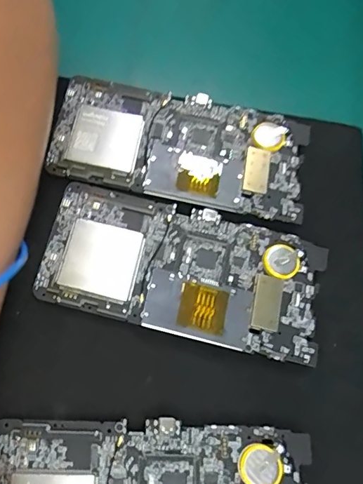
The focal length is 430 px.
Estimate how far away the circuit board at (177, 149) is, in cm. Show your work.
Opposite edges: (57, 119), (298, 170)
True size ~ 15.2 cm
Size in the image = sqrt((298 - 57)**2 + (170 - 119)**2) = 246 px
Distance from the camera = focal length * true size / size in the image = 430 * 15.2 / 246 = 26.6 cm
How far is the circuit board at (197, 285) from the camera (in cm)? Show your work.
Opposite edges: (50, 235), (313, 304)
True size ~ 15.2 cm
Size in the image = sqrt((313 - 50)**2 + (304 - 235)**2) = 272 px
Distance from the camera = focal length * true size / size in the image = 430 * 15.2 / 272 = 24.0 cm
